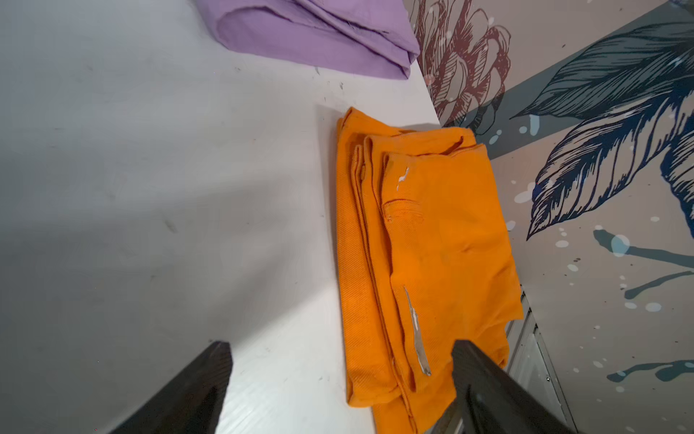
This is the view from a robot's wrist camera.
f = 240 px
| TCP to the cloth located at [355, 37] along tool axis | 0.252 m. |
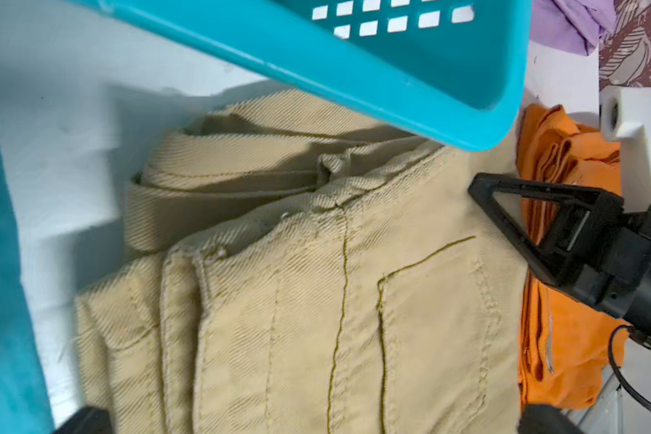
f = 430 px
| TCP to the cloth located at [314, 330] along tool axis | 0.090 m. |
